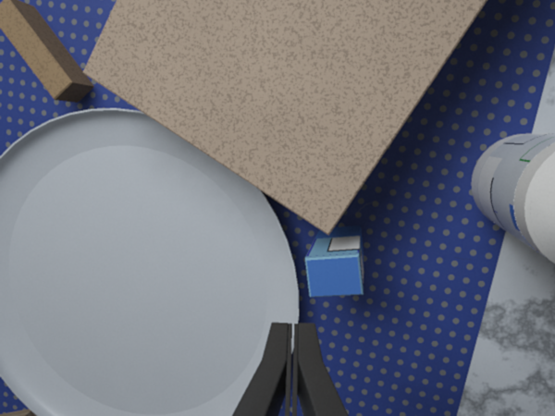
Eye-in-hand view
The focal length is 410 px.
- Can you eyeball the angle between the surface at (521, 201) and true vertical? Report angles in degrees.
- 1°.
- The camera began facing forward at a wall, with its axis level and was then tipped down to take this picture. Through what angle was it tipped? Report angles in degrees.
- 74°.
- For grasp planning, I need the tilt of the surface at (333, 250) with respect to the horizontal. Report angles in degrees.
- 90°.
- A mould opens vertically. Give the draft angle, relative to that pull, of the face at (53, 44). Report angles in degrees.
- 0°.
